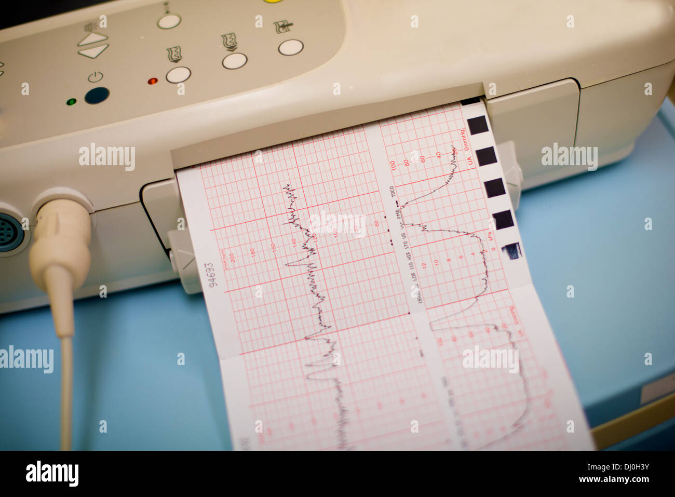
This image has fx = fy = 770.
Estimate the real-world distance between the white cable @ 61,282 and the graph paper with red grid @ 377,293.
1) 0.23 meters 2) 0.14 meters 3) 0.38 meters 4) 0.63 meters
2)

0.01 meters: is the white cable wider than that?
1) No 2) Yes
2)

How much distance separates the camera from the white cable?
1) 0.20 meters 2) 0.34 meters 3) 0.11 meters 4) 0.06 meters
2)

